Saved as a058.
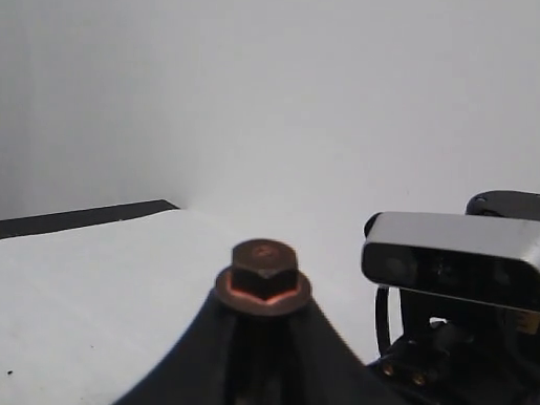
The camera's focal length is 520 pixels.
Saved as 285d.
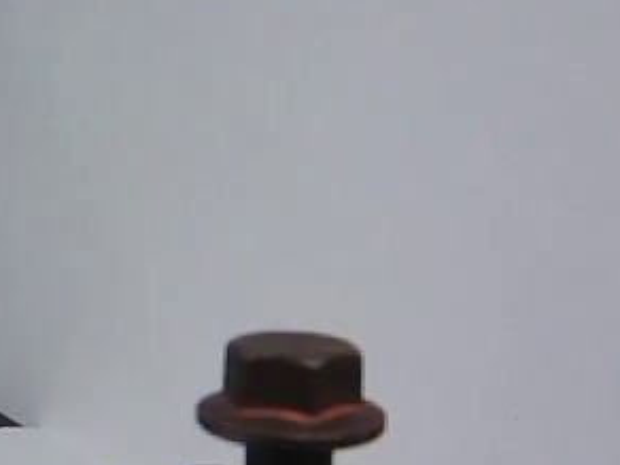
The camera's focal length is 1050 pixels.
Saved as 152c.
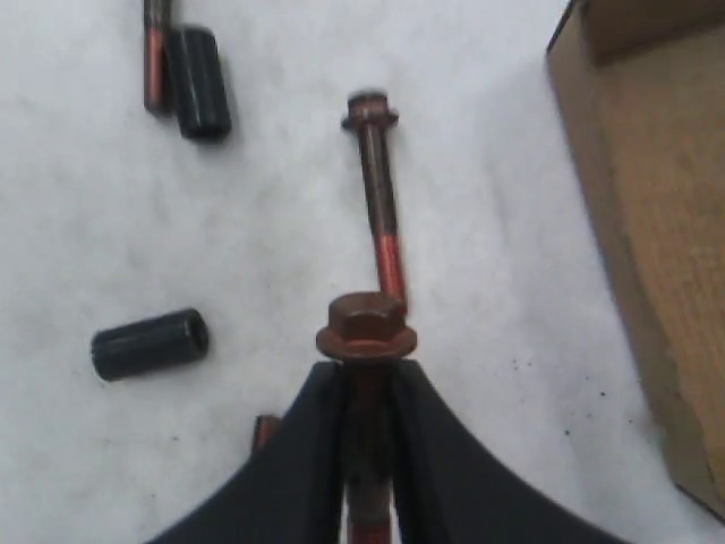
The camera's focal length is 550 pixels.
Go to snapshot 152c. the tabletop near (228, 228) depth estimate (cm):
20
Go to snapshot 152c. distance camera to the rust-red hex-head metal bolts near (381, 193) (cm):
19
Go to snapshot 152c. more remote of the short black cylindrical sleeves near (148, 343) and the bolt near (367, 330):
short black cylindrical sleeves
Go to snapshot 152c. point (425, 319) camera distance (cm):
20
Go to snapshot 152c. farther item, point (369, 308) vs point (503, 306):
point (503, 306)
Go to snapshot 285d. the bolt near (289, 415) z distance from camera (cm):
11
